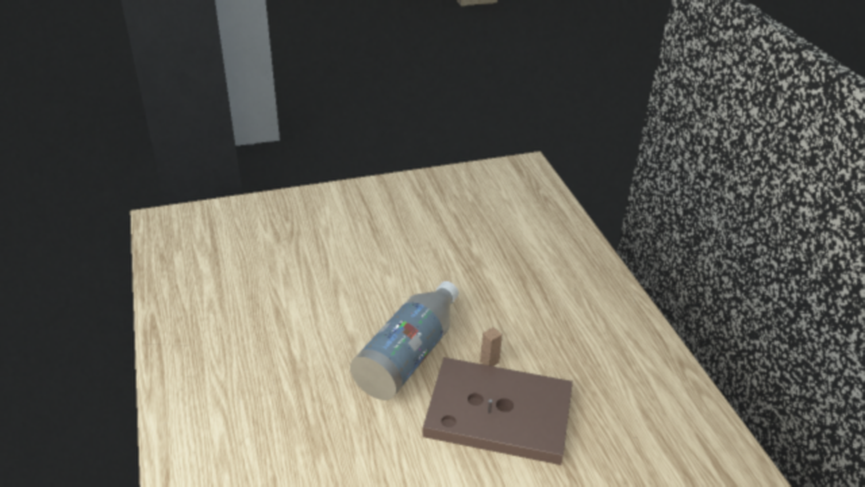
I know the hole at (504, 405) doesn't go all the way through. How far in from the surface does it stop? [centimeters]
1.3 cm
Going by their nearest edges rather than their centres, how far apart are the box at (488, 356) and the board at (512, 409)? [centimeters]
1.0 cm
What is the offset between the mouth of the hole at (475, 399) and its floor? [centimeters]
0.9 cm
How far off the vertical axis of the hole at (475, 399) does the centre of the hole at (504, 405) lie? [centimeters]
3.7 cm
